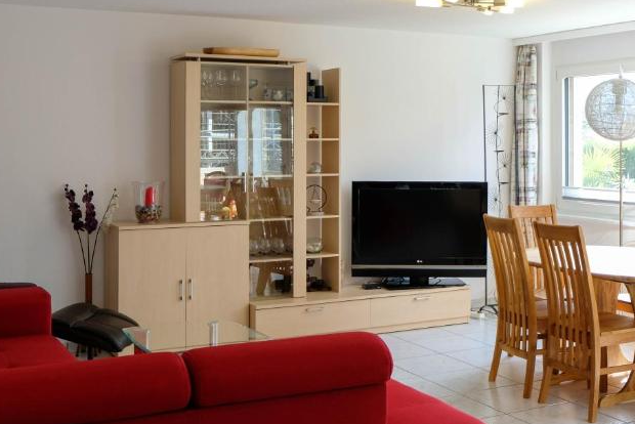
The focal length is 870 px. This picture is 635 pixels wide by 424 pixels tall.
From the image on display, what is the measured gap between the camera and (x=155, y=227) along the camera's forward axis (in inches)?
242

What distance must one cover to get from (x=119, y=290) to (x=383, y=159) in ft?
8.14

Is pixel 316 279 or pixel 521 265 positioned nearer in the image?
pixel 521 265

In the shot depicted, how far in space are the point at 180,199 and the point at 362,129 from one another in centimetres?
171

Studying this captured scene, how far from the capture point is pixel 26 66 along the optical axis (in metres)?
6.13

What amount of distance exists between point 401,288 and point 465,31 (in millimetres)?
2230

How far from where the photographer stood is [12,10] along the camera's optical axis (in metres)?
6.06

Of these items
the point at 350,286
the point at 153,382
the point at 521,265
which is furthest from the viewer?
the point at 350,286

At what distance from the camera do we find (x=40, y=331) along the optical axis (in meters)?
4.79

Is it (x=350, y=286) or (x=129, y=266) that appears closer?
(x=129, y=266)

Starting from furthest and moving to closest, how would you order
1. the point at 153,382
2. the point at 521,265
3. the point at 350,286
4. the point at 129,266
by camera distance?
1. the point at 350,286
2. the point at 129,266
3. the point at 521,265
4. the point at 153,382

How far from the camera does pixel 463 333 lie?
6807mm

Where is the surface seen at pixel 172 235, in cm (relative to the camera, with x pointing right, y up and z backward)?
(-100, -16, -621)

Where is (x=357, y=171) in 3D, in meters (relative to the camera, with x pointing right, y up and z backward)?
(0.34, 0.34, -7.26)

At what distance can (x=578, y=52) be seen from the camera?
7498 millimetres

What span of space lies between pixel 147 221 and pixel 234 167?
2.43 ft

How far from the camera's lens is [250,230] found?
6.65 meters

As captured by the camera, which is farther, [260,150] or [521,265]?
[260,150]

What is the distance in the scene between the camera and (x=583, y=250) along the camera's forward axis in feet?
14.9

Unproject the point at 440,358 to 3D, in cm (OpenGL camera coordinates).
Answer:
(85, -101, -601)

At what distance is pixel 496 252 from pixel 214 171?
89.7 inches

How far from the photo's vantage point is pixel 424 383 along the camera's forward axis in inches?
212

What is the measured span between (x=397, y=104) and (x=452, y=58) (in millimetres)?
692
